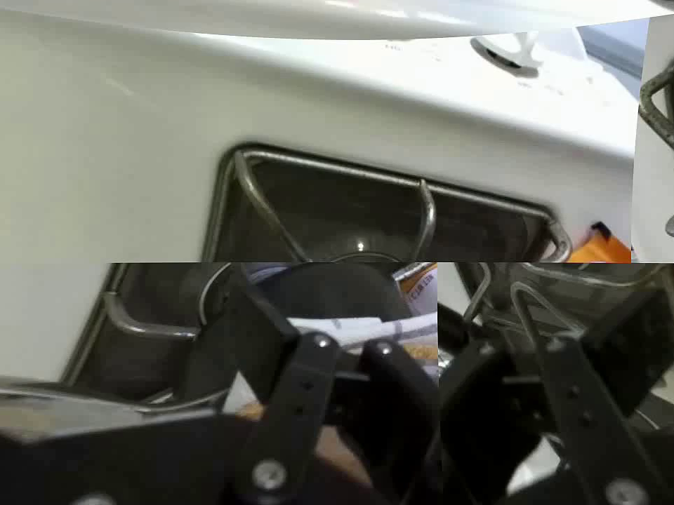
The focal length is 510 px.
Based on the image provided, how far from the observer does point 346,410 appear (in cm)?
12.1

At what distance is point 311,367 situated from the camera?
4.38 inches

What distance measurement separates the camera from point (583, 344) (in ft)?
0.39

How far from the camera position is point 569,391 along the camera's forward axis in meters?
0.10

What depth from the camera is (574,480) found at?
0.08 meters

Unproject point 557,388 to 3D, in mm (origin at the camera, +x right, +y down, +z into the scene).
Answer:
(43, 27, 100)

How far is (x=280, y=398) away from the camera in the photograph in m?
0.10

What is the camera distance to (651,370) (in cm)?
11.4

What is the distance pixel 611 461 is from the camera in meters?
0.07

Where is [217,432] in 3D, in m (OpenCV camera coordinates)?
(-0.021, 0.032, 0.091)

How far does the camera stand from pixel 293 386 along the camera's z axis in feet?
0.34
